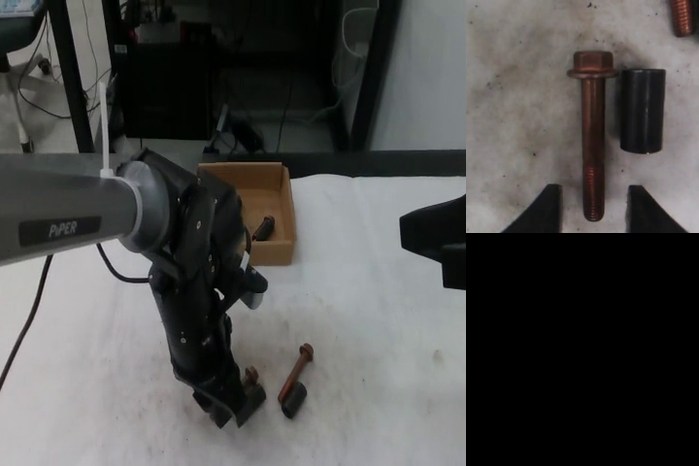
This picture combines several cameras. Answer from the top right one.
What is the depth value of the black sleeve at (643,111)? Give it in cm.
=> 11.2
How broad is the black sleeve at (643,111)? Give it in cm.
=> 1.7
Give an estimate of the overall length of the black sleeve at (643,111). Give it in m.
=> 0.034
